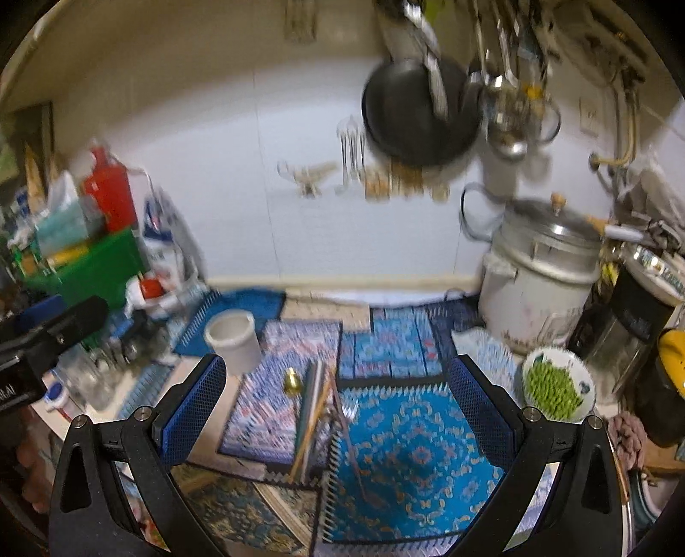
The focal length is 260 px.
The spot at pixel <108, 306> has a depth from the camera of 48.9 cm.
From the viewpoint of this photo, the spot at pixel <349, 219> is 58.0 cm away.
A straight line from the spot at pixel <108, 306> to the spot at pixel <426, 228> would be 81.1 cm long.
